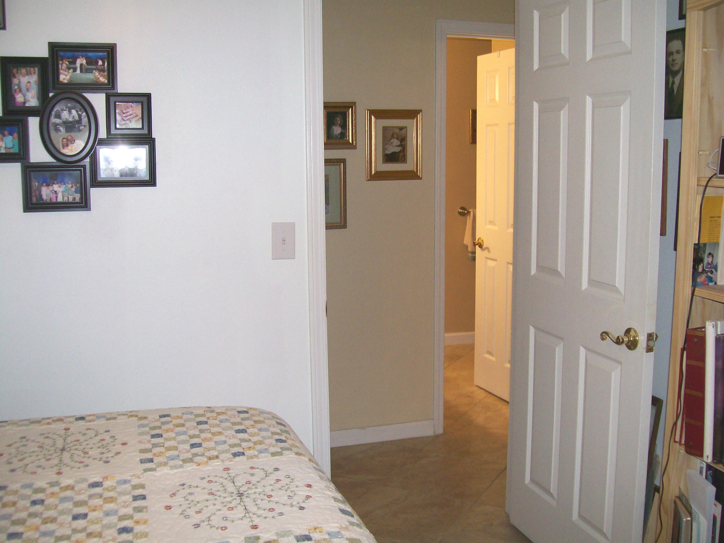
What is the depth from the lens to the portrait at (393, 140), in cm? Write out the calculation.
Edges: (393, 109), (393, 180)
Real span across the view ≈ 34.3 cm
Span in pixels = 180 − 109 = 71 px
Focal length ≈ 750 px
Depth = focal length × real span / span in pixels = 750 × 34.3 / 71 = 362.3 cm
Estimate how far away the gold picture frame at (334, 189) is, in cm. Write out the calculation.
Edges: (334, 158), (335, 229)
Real span across the view ≈ 33.4 cm
Span in pixels = √((335 − 334)² + (229 − 158)²) = 71 px
Depth = focal length × real span / span in pixels = 750 × 33.4 / 71 = 352.8 cm
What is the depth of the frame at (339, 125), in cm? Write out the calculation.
Edges: (339, 102), (339, 149)
Real span across the view ≈ 22.4 cm
Span in pixels = 149 − 102 = 47 px
Depth = focal length × real span / span in pixels = 750 × 22.4 / 47 = 357.4 cm
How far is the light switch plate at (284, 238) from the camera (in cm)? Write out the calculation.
Edges: (283, 222), (283, 259)
Real span across the view ≈ 12.2 cm
Span in pixels = 259 − 222 = 37 px
Depth = focal length × real span / span in pixels = 750 × 12.2 / 37 = 247.3 cm
